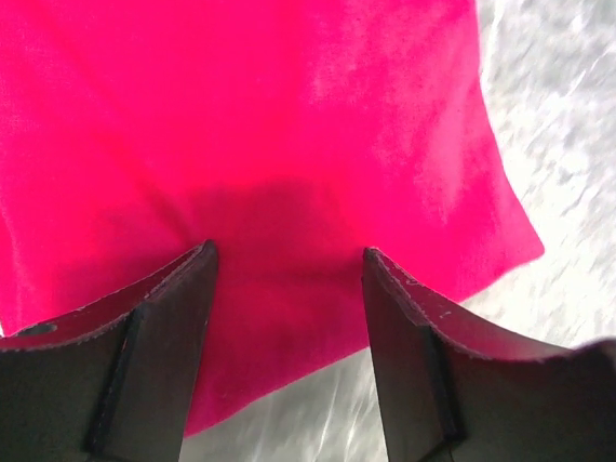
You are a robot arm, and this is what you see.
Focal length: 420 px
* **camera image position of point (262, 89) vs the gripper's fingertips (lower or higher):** higher
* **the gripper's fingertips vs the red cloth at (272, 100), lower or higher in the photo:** lower
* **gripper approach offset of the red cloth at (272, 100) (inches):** 2.0
